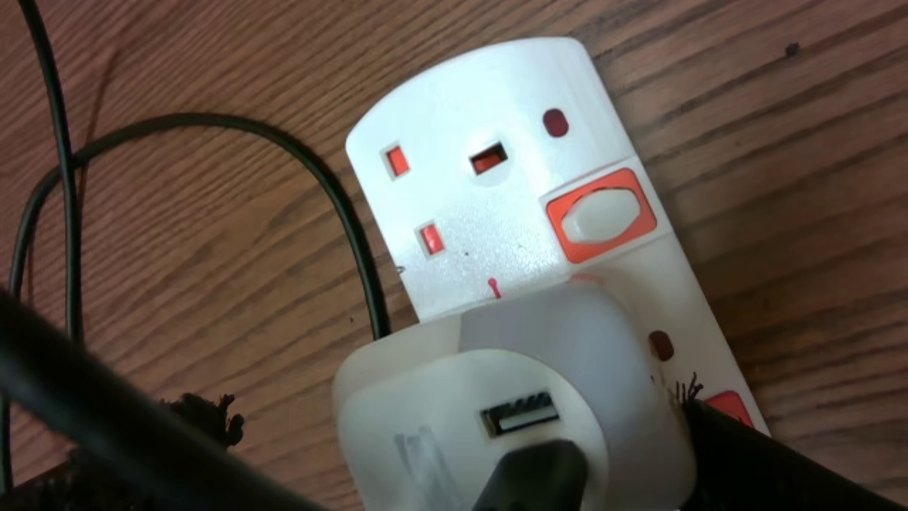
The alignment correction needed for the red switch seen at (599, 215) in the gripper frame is 0.034 m right and 0.036 m up.
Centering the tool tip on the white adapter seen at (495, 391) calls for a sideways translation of 0.008 m right.
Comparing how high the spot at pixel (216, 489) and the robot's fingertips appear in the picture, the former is lower.
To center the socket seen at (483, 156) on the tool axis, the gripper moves 0.008 m right and 0.046 m up.
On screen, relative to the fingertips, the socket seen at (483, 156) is higher.
